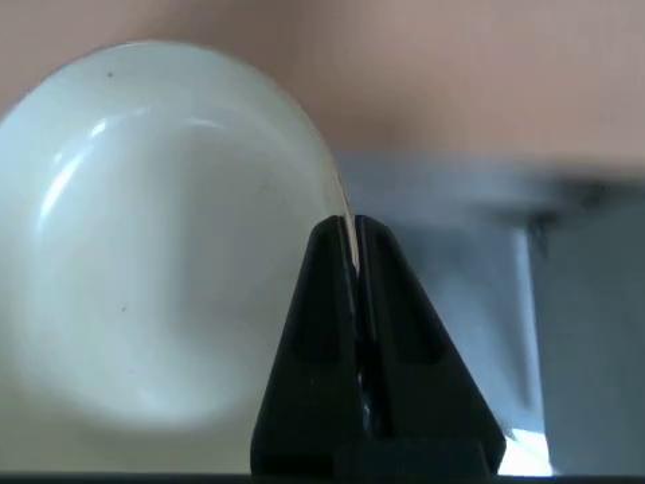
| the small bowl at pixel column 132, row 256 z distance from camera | 24.6 centimeters |
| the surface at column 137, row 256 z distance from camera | 24.5 centimeters |
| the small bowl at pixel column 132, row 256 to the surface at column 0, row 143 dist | 9.8 centimeters |
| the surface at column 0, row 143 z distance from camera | 24.3 centimeters |
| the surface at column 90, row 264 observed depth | 25.2 centimeters |
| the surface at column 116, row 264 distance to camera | 24.7 centimeters |
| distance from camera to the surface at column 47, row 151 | 25.5 centimeters |
